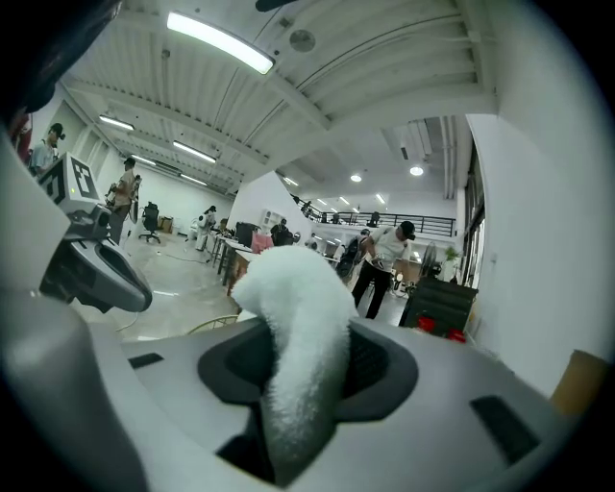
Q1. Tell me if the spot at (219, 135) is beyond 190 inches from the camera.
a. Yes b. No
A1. b. No

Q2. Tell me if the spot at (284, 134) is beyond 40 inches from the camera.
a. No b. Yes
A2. b. Yes

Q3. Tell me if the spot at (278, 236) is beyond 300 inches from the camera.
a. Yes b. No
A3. b. No

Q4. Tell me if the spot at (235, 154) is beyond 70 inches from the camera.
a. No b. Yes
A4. b. Yes

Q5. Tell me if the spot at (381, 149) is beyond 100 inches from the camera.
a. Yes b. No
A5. a. Yes

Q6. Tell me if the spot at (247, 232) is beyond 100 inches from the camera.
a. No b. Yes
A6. b. Yes

